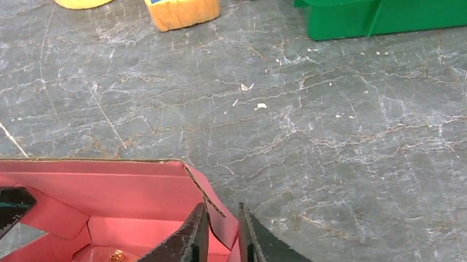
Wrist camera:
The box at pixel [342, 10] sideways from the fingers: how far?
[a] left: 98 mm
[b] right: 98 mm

[b]

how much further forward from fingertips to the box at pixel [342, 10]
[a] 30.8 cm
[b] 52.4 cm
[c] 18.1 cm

[c]

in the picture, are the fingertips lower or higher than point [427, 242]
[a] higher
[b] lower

[a]

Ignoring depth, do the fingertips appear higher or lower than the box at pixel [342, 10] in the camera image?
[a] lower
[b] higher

[a]

